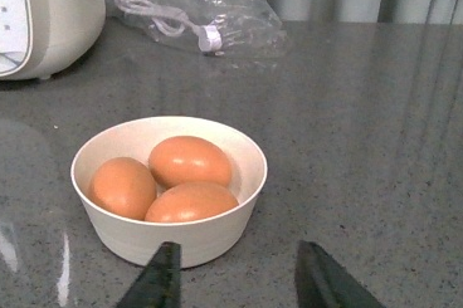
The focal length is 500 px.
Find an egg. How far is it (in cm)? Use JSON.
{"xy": [123, 187], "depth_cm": 29.1}
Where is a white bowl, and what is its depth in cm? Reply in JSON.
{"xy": [206, 238], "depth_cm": 27.1}
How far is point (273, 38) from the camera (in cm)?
58.5
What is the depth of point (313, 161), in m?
0.391
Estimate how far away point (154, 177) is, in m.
0.333
